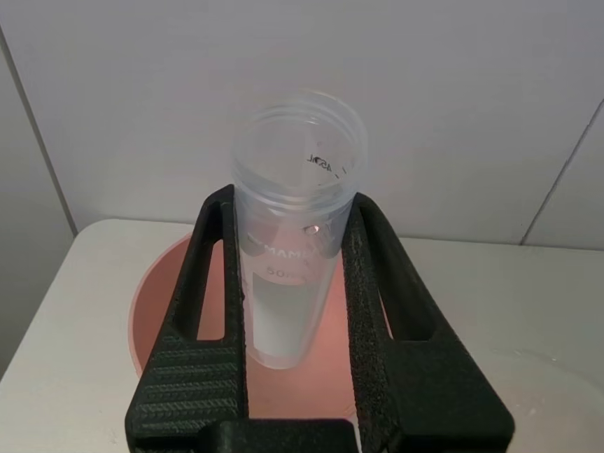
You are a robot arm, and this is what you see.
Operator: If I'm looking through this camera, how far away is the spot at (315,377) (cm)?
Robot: 29.6 cm.
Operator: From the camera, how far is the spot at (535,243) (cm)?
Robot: 41.8 cm.
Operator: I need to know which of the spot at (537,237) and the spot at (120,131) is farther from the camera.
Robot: The spot at (537,237).
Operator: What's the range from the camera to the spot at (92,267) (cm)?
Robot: 35.9 cm.
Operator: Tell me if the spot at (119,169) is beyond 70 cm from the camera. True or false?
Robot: False.
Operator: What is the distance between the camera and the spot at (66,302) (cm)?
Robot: 33.5 cm.
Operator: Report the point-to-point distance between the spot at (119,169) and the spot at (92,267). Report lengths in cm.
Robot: 8.5 cm.
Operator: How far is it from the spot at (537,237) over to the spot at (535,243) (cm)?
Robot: 0.8 cm.
